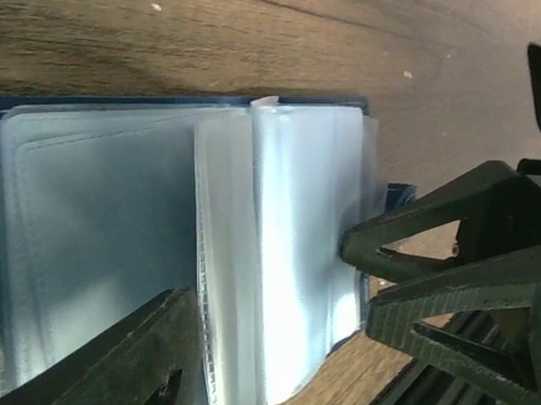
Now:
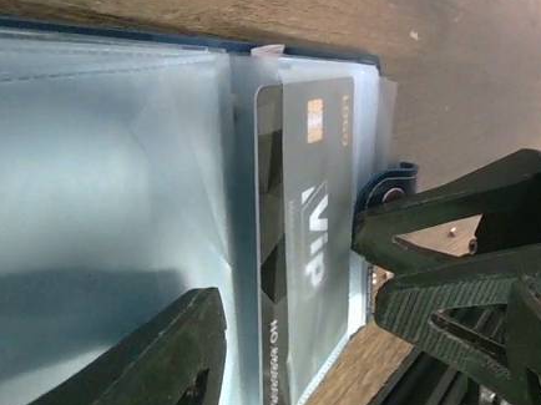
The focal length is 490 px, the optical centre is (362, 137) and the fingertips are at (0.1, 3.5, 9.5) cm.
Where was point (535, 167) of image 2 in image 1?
[495, 177]
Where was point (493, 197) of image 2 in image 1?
[459, 207]
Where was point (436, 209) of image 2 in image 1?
[412, 221]
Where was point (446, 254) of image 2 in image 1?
[431, 259]
